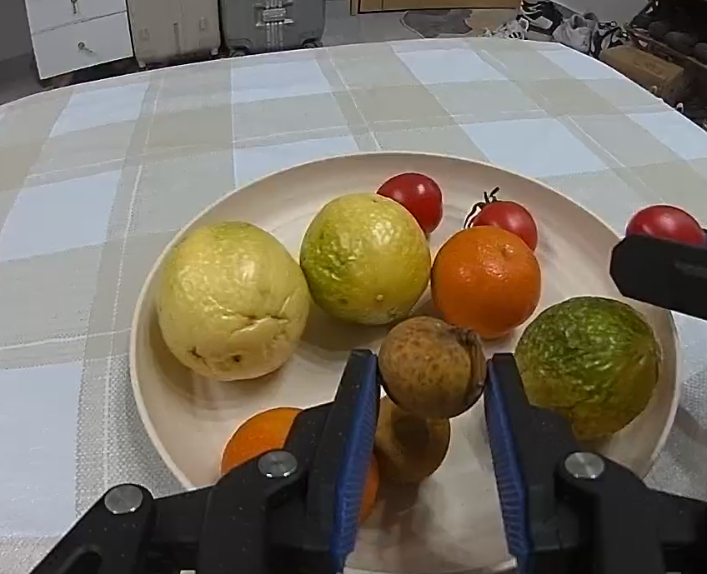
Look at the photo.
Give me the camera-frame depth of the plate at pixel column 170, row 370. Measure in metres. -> 0.202 m.
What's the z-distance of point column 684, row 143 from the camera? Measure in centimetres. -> 35.7 cm.
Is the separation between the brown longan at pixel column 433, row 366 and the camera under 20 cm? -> Yes.
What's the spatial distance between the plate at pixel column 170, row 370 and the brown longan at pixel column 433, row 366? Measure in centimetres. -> 12.5 cm.
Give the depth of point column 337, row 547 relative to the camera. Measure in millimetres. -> 70 mm.
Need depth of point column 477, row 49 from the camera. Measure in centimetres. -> 51.9 cm.
